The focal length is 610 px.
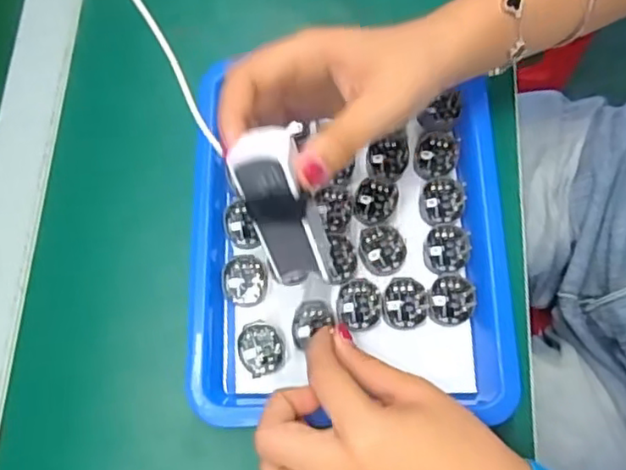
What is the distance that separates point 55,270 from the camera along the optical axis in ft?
1.185

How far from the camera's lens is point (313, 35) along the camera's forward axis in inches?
11.14

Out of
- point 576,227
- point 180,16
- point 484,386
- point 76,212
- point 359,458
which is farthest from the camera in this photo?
point 576,227

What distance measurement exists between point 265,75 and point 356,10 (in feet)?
0.701

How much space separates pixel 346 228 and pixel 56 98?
0.210m

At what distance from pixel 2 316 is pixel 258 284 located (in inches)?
6.02

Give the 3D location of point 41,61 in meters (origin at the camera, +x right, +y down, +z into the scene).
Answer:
(-0.183, -0.117, 0.399)

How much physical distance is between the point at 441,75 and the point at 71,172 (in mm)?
231

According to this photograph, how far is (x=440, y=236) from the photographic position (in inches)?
14.18

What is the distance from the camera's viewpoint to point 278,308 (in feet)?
1.145

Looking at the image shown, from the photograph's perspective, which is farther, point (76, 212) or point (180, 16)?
point (180, 16)

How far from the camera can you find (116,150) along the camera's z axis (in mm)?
388

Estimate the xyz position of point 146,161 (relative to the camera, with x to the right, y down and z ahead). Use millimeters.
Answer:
(-109, -48, 391)

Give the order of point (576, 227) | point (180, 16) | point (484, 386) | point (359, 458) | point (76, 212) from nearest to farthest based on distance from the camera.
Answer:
point (359, 458)
point (484, 386)
point (76, 212)
point (180, 16)
point (576, 227)

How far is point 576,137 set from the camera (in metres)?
0.488

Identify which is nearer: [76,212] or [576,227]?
[76,212]

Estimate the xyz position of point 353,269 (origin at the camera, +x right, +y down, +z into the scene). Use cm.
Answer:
(2.3, 2.0, 35.3)

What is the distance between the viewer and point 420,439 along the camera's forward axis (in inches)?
10.44

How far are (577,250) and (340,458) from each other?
0.966 feet

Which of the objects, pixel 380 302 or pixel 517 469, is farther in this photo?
pixel 380 302

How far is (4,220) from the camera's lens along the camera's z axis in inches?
14.33

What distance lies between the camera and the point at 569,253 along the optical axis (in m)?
0.491

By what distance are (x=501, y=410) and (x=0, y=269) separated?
0.296 metres
